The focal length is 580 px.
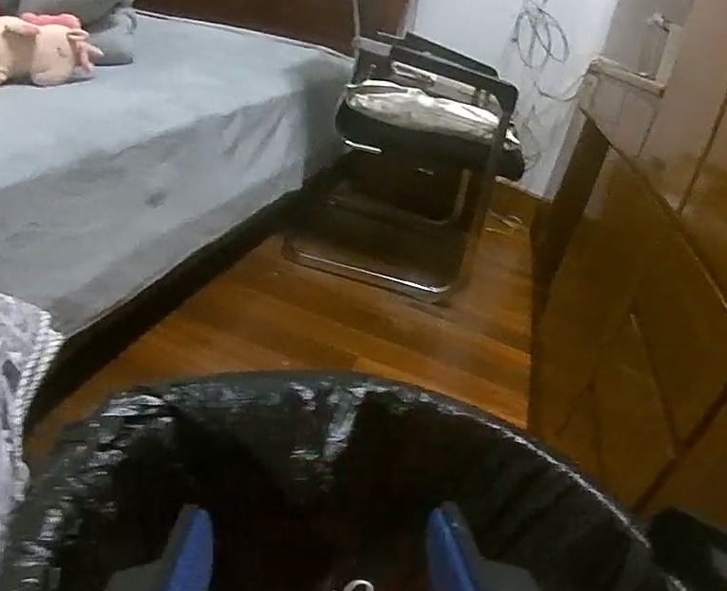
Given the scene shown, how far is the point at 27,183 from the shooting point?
2.177 ft

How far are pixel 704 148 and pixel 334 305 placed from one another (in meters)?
0.94

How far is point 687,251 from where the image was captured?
0.69 m

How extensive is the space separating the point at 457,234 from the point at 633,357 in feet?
4.02

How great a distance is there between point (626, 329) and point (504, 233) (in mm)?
1434

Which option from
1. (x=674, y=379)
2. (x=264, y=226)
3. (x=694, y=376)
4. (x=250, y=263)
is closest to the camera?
(x=694, y=376)

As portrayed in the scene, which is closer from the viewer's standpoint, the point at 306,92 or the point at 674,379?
the point at 674,379

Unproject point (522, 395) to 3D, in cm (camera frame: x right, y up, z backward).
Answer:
(37.9, -22.8, -132.0)

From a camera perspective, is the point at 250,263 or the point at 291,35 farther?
the point at 291,35

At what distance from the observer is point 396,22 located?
81.42 inches

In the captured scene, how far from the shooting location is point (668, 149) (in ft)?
2.90

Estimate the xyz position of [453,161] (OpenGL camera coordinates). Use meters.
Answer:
(0.224, 0.332, -1.397)

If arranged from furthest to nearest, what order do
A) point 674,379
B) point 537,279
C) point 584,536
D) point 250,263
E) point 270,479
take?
point 537,279 → point 250,263 → point 674,379 → point 584,536 → point 270,479

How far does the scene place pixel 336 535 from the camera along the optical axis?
0.32 m

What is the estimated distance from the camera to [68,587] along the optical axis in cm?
17.2

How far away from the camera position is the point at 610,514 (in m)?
0.30

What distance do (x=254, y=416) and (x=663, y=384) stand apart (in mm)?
556

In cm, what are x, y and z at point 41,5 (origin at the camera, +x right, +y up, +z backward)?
(-71.1, 69.5, -105.7)

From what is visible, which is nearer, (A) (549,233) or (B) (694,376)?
(B) (694,376)

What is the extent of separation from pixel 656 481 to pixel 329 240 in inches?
49.82

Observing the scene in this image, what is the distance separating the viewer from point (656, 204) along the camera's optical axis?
880mm

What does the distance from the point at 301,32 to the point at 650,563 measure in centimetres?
229.2

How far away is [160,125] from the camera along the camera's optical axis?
965mm
